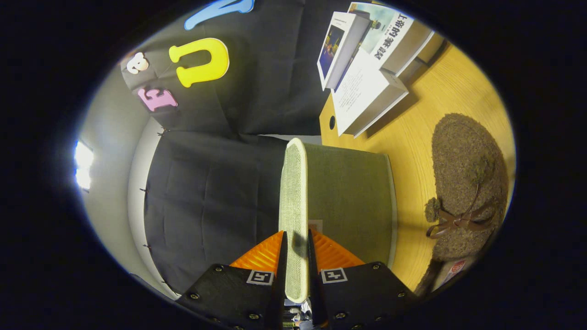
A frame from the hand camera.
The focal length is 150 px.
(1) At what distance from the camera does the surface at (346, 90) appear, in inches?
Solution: 9 inches
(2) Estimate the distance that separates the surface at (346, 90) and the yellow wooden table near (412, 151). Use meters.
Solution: 0.18 meters
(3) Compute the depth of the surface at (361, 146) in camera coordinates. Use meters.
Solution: 0.34 meters
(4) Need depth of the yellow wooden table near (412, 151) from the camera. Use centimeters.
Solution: 18 centimeters
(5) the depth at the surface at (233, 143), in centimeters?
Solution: 100 centimeters
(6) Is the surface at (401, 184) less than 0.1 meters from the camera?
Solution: no
